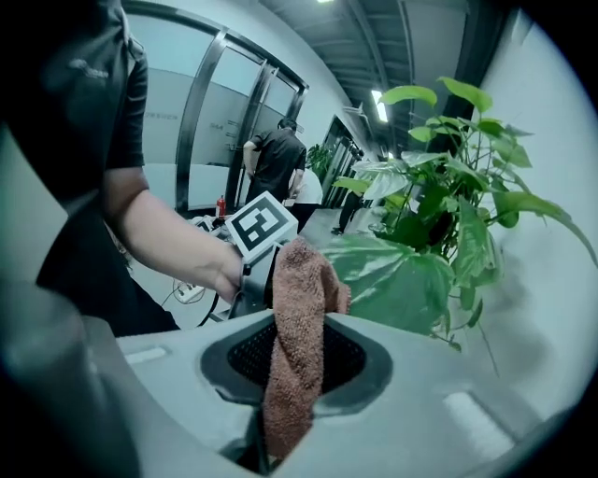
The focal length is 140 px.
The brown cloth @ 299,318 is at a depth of 80 millimeters.
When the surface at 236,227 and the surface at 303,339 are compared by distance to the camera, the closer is the surface at 303,339.
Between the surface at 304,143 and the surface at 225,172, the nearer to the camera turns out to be the surface at 225,172.
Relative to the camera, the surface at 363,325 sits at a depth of 71 millimeters.
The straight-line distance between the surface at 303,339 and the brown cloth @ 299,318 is 13 millimeters.
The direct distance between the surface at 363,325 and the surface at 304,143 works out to 3068 millimeters.
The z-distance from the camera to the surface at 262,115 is 1641 millimeters.
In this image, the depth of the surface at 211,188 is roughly 1773 millimeters.
